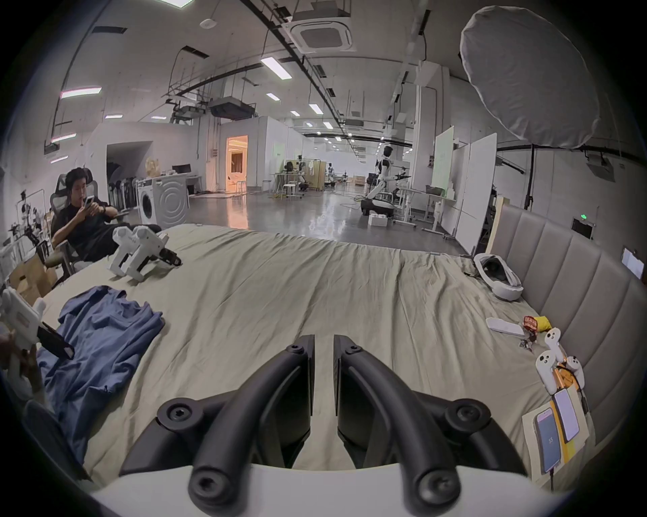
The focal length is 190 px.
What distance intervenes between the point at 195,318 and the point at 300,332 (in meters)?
0.25

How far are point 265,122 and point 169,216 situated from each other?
5597 mm

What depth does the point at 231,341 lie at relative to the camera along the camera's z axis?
340 mm

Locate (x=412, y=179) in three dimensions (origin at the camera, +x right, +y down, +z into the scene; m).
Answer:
(2.498, -2.228, 4.732)

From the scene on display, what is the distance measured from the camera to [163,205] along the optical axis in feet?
6.00

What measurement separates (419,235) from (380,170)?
1574 mm

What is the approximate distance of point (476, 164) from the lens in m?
2.06

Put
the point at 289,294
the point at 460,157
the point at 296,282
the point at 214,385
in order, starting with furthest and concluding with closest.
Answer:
the point at 460,157 > the point at 296,282 > the point at 289,294 > the point at 214,385

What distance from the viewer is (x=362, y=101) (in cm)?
531.1

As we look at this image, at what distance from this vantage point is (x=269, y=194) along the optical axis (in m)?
6.15

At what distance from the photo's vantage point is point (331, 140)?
6102 millimetres

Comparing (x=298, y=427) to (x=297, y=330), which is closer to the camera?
(x=298, y=427)

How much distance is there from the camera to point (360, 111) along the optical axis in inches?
223.87

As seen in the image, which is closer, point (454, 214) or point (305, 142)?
point (454, 214)

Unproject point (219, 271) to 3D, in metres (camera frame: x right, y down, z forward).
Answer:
(-0.348, 0.040, 0.582)

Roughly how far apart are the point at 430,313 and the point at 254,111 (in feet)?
26.29

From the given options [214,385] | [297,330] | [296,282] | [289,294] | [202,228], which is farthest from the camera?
[202,228]

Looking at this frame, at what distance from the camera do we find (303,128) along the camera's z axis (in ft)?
20.52

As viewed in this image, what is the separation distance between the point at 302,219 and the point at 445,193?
275.8 centimetres

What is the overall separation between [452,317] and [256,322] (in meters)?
0.52

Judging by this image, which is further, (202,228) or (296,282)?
(202,228)

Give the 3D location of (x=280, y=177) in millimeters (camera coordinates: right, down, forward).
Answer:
(-1503, -2839, 6156)

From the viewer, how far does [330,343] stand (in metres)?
0.37
